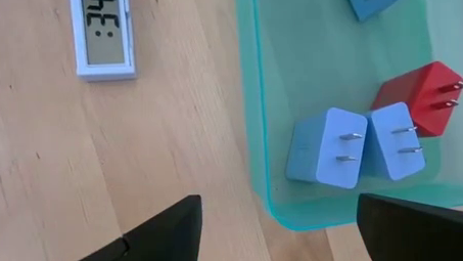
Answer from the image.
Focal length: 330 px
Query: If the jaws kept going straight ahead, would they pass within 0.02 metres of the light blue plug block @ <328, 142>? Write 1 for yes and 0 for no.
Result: 0
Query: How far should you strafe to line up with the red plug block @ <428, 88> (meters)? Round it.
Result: right 0.10
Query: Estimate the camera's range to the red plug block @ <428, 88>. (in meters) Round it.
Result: 0.21
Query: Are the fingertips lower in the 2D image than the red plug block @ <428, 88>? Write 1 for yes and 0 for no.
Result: 1
